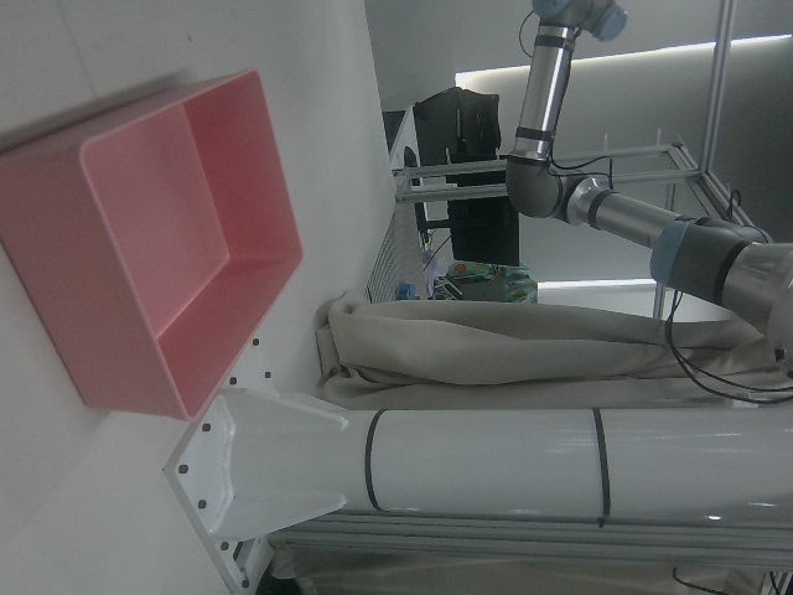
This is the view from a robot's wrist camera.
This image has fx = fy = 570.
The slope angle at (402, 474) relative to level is 88°.
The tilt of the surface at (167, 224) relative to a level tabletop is 0°.
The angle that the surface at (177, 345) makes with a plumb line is 0°.
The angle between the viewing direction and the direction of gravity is 78°.
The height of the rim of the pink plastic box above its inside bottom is 0.097 metres.
